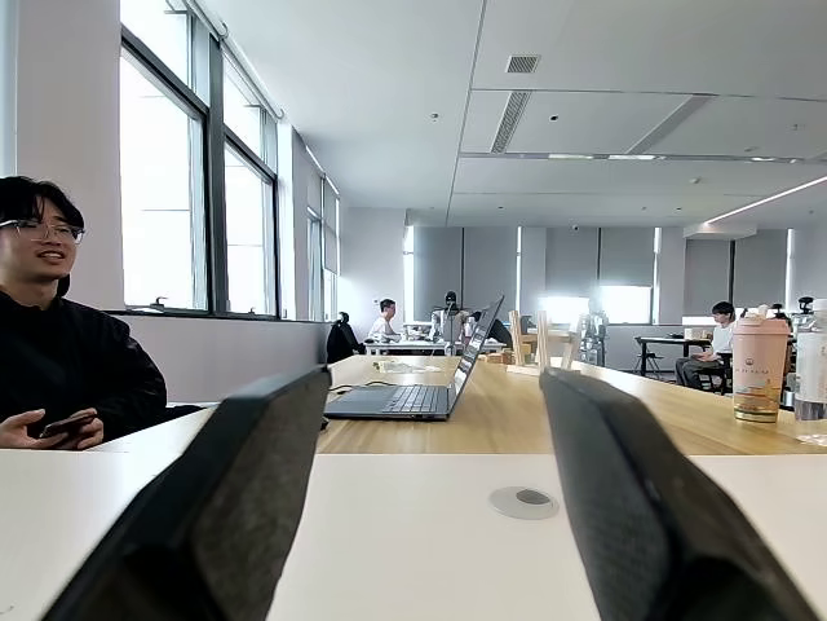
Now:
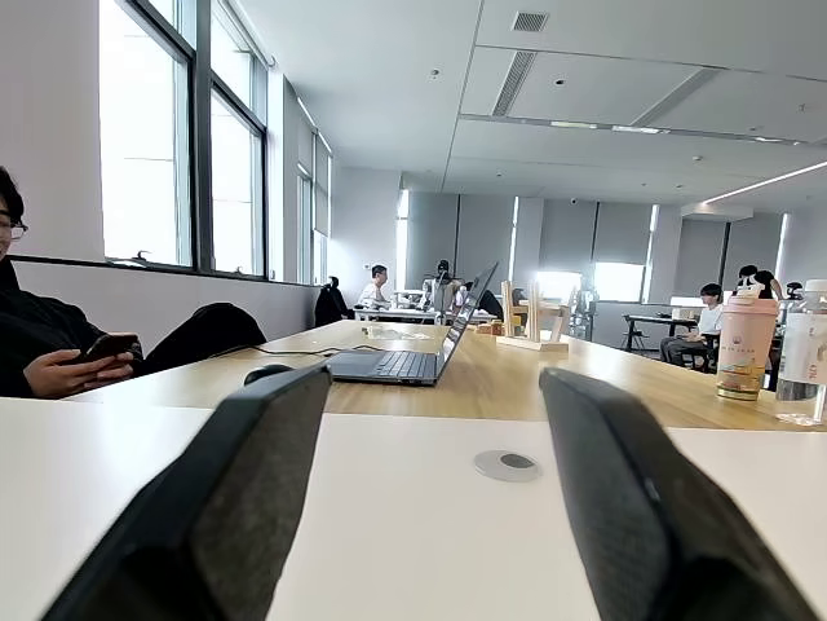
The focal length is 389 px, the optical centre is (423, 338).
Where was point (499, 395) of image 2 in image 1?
[512, 427]
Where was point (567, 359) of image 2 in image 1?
hidden
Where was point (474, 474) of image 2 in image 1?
[491, 511]
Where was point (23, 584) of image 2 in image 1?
out of view
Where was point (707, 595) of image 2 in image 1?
on the gripper
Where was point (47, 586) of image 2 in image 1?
out of view
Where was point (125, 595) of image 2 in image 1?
on the gripper
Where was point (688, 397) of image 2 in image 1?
[705, 422]
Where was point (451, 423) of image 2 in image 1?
[466, 459]
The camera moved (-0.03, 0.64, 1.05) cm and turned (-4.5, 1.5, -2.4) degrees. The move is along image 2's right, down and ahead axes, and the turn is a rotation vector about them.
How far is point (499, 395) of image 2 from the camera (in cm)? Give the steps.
Match in image 1: (512, 427)
Lens distortion: small
With the camera's turn undone = (512, 427) rotated by (4.5, -1.5, 2.4) degrees = (497, 398)
Parallax in y = 398 - 395 = 3 px, too small to triangulate
Estimated depth ~ 54.9 cm
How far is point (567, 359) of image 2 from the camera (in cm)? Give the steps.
Match in image 1: hidden, so can't triangulate
Estimated depth ~ 87.5 cm
